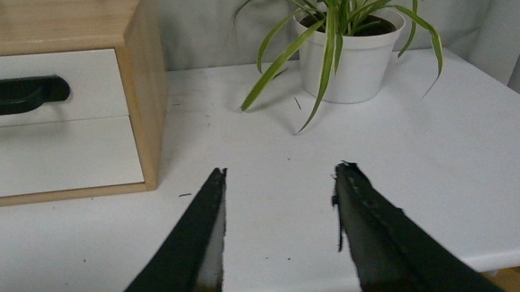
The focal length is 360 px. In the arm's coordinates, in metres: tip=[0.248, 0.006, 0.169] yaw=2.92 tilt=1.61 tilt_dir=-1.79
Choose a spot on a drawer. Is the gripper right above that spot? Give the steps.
Drawer: at (59, 156)
Spot straight below the gripper: below the image
Error right in the image ≈ -0.216 m
Error up in the image ≈ 0.246 m
Image right, in the arm's axes = (cos(yaw), sin(yaw)) = (cos(2.92), sin(2.92)) = (-0.976, 0.220)
Image up, in the arm's axes = (-sin(yaw), cos(yaw)) = (-0.220, -0.976)
Move = error right * image right + error up * image up = -0.216 * (-0.976, 0.220) + 0.246 * (-0.220, -0.976) = (0.157, -0.288) m
Goal = tip + move = (0.248, 0.006) + (0.157, -0.288) = (0.405, -0.282) m
Length of the move = sqrt(0.157^2 + (-0.288)^2) = 0.328 m
Lined up (within 0.02 m)? 0.328 >= 0.02, so no
